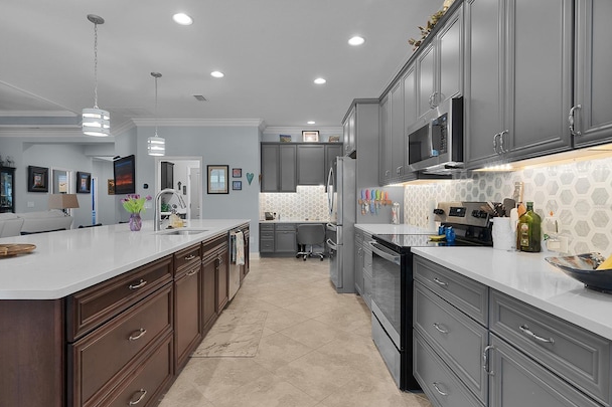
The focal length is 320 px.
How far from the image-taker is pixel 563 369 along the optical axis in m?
0.88

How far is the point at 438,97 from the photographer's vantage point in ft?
7.63

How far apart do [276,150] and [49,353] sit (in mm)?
6160

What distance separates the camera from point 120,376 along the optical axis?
137 centimetres

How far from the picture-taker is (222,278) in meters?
3.25

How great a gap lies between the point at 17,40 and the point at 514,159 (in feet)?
15.8

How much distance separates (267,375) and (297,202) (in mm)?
5222

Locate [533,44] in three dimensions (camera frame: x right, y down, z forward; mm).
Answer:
(1023, -712, 1418)

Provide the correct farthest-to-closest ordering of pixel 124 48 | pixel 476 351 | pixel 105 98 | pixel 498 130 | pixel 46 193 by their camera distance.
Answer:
1. pixel 46 193
2. pixel 105 98
3. pixel 124 48
4. pixel 498 130
5. pixel 476 351

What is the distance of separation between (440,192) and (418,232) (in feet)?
1.52

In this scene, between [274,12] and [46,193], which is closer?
[274,12]

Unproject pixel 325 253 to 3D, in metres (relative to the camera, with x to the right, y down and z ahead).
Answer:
(0.42, 1.08, 6.73)

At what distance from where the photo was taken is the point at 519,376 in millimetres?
1053

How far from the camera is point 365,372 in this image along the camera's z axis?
2.21 m

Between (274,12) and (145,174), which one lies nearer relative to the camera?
(274,12)

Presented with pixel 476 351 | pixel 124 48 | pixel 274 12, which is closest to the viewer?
pixel 476 351

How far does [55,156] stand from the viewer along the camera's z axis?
8260mm

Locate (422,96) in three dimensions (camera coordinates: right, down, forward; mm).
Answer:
(974, -892, 2647)

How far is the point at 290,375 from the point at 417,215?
2242mm

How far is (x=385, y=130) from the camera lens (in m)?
3.72

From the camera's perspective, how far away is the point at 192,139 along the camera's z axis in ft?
21.8

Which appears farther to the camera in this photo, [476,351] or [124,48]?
[124,48]

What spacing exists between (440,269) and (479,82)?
1113 mm
